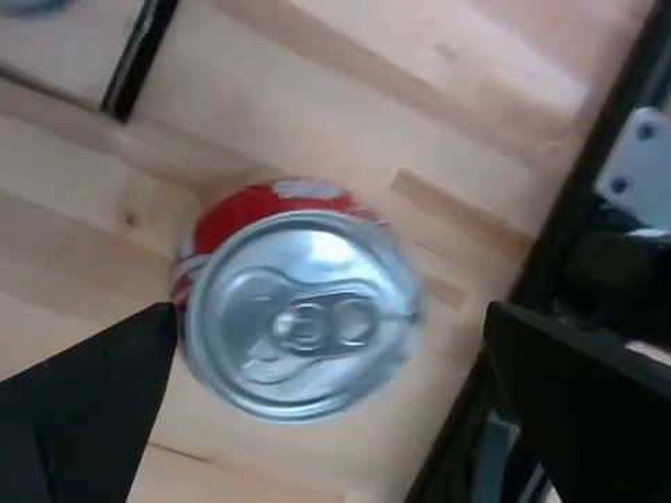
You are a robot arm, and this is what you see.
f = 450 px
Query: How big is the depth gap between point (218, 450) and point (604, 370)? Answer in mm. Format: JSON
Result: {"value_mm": 164}
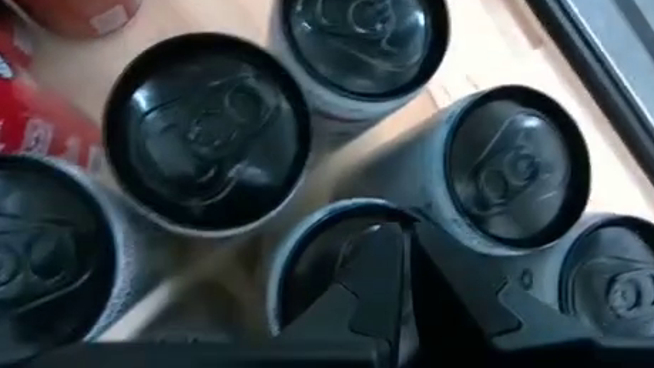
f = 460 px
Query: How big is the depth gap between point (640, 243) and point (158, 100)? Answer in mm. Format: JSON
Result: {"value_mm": 24}
